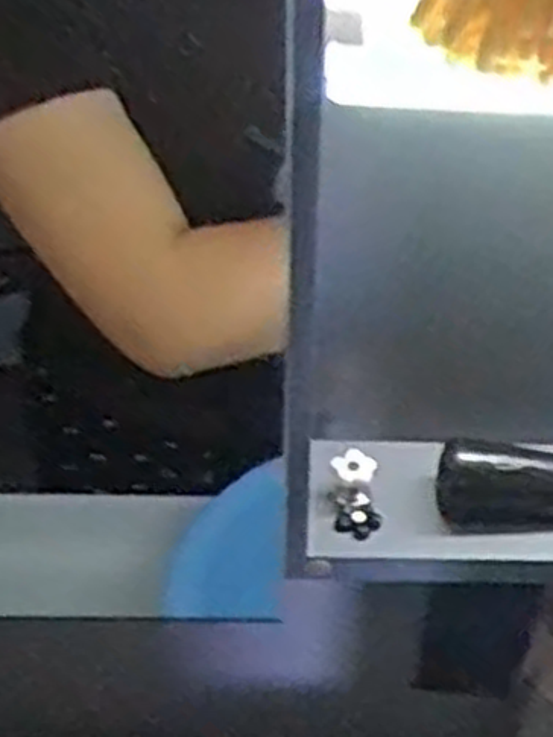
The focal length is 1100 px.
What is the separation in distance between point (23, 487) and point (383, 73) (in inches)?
35.50

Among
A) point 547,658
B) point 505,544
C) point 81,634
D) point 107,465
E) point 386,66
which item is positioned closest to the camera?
point 386,66

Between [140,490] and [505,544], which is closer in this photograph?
[505,544]

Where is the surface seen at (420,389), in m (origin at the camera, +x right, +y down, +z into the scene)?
(0.077, 0.012, 0.592)

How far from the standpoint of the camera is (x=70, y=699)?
0.836 metres

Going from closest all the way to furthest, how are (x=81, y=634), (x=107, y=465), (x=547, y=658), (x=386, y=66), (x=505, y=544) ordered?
1. (x=386, y=66)
2. (x=505, y=544)
3. (x=547, y=658)
4. (x=81, y=634)
5. (x=107, y=465)

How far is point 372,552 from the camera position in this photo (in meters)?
0.548

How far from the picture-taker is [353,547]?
0.548 meters

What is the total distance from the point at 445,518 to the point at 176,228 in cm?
26.2

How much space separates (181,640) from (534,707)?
267 mm

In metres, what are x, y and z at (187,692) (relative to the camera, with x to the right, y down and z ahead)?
(-0.069, 0.251, 0.838)

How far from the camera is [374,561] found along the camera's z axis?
1.810ft

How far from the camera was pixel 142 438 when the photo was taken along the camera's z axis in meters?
1.127

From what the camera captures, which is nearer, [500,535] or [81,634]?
[500,535]

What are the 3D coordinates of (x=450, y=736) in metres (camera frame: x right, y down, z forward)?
(0.140, 0.297, 0.856)

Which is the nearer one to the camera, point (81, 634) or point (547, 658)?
point (547, 658)

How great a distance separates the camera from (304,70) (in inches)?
14.31

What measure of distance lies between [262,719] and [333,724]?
0.057 metres

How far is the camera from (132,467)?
1143 mm

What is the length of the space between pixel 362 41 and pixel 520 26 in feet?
0.234

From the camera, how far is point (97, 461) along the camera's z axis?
3.825 ft

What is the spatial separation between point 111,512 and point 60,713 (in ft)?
1.101

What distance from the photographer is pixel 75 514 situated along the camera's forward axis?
115.4cm
